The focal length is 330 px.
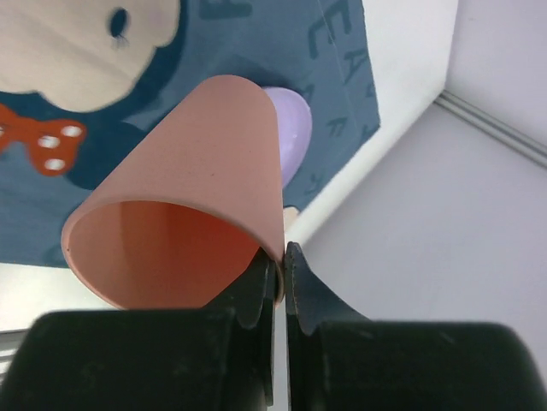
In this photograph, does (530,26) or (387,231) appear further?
(387,231)

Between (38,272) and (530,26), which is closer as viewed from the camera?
(38,272)

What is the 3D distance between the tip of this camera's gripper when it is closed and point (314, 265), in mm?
692

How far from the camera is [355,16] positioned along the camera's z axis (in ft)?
1.26

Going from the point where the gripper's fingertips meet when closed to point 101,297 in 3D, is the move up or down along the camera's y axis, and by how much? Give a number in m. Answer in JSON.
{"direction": "down", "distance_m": 0.019}

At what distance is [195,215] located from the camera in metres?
0.19

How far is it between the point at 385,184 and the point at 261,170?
0.72 m

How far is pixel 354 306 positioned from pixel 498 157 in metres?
0.46

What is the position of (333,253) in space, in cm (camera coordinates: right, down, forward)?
(13.6, 11.6, 81.3)

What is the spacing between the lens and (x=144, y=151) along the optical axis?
125 mm

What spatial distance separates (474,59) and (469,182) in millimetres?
260

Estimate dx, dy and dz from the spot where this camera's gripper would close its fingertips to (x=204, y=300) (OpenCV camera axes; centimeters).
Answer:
(-3.5, 2.5, 0.7)

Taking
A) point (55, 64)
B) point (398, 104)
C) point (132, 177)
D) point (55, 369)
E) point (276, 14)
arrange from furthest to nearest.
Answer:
point (398, 104), point (276, 14), point (55, 64), point (132, 177), point (55, 369)

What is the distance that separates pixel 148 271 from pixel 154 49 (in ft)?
0.58

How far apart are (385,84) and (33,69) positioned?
49.5 cm

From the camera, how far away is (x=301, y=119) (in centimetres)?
41.4

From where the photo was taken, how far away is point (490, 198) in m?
0.72

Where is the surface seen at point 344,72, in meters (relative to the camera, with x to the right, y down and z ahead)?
(0.090, -0.179, 0.445)

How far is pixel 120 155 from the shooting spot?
28.9cm

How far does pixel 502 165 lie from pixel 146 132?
74.6 centimetres

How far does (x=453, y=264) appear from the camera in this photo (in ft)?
2.35

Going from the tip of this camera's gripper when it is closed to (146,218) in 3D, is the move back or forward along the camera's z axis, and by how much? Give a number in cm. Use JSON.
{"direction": "forward", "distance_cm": 1.8}

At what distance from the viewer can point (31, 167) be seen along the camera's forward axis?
0.24 m

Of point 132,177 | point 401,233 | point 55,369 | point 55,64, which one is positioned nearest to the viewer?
point 55,369

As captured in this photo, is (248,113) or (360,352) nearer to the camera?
(360,352)

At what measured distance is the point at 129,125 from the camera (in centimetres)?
27.5

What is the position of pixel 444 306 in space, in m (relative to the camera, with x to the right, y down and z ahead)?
(0.353, 0.212, 0.705)
